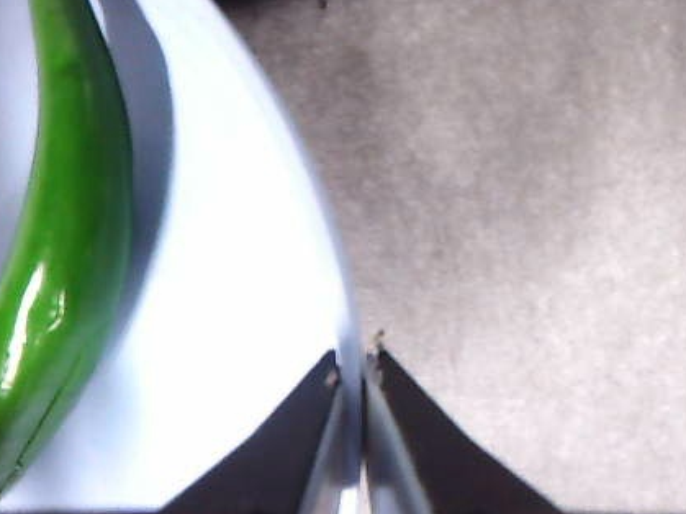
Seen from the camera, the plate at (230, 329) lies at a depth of 16 cm.
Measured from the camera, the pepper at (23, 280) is 15 cm away.
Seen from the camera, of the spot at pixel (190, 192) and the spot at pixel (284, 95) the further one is the spot at pixel (284, 95).
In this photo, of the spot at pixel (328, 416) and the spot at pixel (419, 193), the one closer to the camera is the spot at pixel (328, 416).
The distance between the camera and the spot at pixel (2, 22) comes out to 16 cm.
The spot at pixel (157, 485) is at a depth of 17 cm.
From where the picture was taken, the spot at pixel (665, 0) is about 17 cm away.
